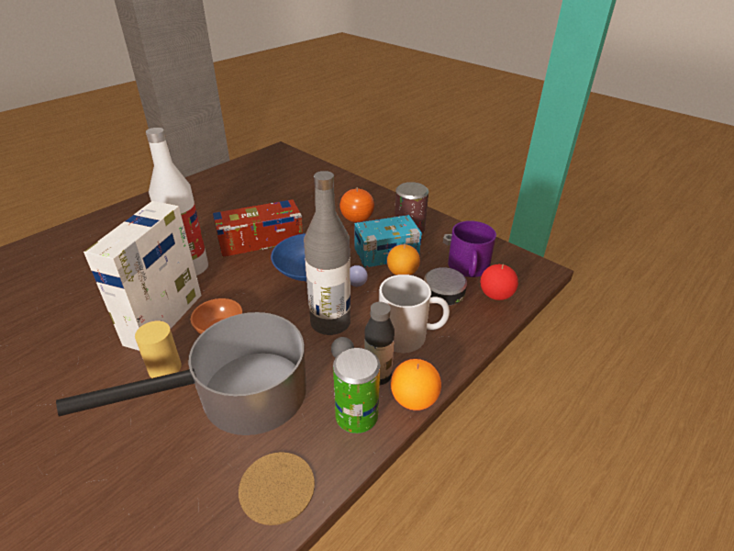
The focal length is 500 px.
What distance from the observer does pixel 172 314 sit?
0.919m

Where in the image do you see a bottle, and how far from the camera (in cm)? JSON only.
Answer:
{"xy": [381, 339], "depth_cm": 76.0}

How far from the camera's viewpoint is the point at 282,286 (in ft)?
3.358

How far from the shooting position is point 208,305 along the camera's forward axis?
935mm

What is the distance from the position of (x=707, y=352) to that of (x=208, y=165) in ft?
8.389

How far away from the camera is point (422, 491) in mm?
1610

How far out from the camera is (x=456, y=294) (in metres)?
0.963

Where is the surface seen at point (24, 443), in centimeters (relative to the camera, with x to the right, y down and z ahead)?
(-50.2, 24.5, 73.3)

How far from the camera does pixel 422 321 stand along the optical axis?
0.852 m

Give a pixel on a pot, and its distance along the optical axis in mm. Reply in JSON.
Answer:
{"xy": [228, 369], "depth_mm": 842}

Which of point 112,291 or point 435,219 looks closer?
point 112,291

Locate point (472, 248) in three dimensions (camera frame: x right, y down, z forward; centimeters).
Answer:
(21.2, -5.5, 100.9)

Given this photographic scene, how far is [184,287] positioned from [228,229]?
0.595 feet

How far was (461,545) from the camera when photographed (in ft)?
4.860

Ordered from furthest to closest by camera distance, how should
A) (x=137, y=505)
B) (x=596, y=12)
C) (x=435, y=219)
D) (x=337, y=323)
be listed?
1. (x=596, y=12)
2. (x=435, y=219)
3. (x=337, y=323)
4. (x=137, y=505)

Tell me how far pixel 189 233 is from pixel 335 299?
344mm

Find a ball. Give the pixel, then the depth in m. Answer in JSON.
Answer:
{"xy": [340, 345], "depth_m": 0.842}

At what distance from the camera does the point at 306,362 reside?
0.862 metres

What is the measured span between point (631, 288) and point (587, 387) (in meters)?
0.739

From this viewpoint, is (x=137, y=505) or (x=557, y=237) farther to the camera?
(x=557, y=237)
